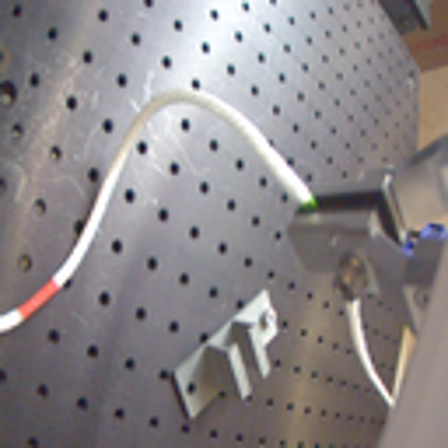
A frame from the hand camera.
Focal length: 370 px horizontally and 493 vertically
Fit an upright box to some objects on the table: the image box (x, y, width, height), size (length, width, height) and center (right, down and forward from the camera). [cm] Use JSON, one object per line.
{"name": "gray metal bracket", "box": [175, 290, 101, 130], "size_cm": [8.8, 3.7, 2.9], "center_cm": [1.1, 7.1, 24.8]}

